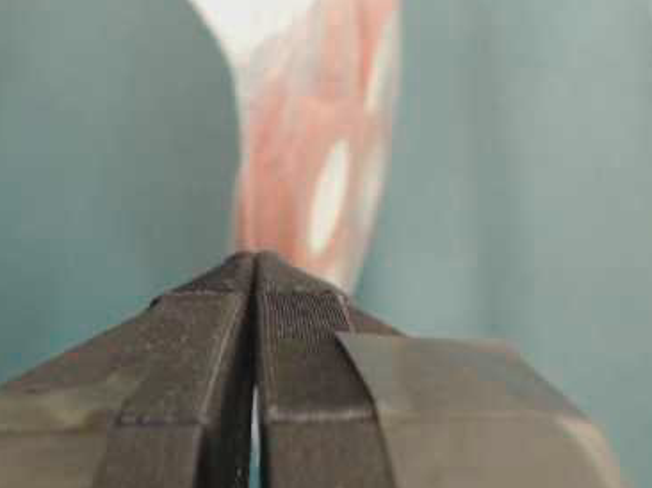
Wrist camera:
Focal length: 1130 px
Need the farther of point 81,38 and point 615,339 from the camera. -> Point 81,38
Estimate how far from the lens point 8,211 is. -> About 51.0 cm
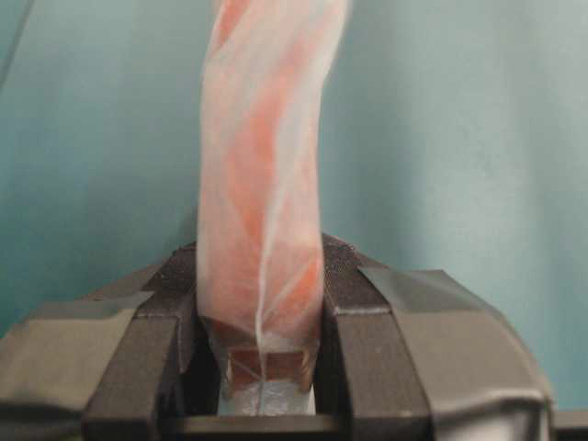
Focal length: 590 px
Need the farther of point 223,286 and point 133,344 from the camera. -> Point 223,286
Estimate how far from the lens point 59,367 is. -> About 7.8 cm
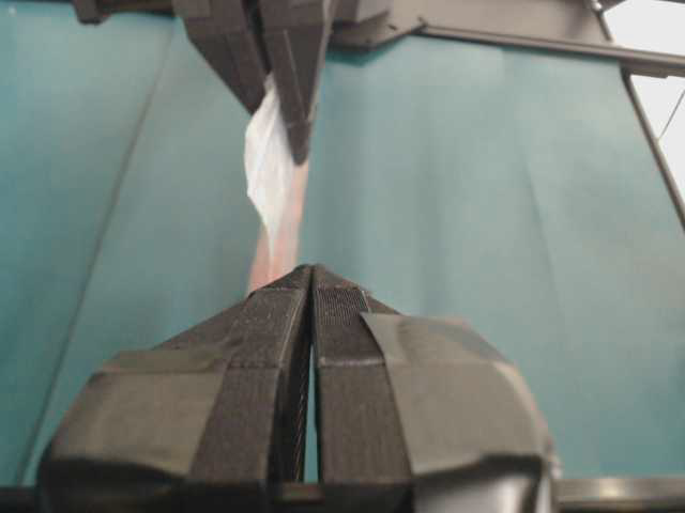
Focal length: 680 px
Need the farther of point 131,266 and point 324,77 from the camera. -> Point 324,77
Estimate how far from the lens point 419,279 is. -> About 53.0 cm
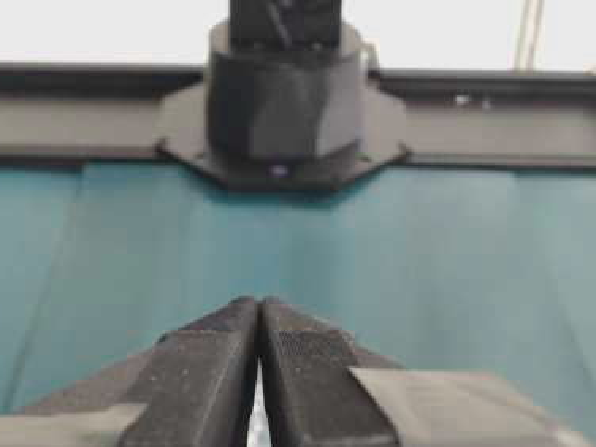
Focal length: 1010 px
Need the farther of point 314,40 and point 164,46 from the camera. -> Point 164,46
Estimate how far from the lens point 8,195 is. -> About 82.4 cm
